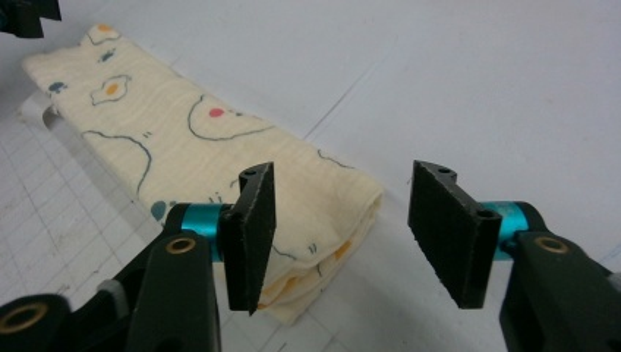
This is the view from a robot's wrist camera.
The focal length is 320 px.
the spot at pixel (261, 135) depth - 15.5 centimetres.
the spot at pixel (264, 179) depth - 9.0 centimetres.
the spot at pixel (82, 79) depth - 22.5 centimetres.
the spot at pixel (331, 288) depth - 12.9 centimetres.
the spot at pixel (180, 264) depth - 6.1 centimetres.
the spot at pixel (347, 50) depth - 19.9 centimetres.
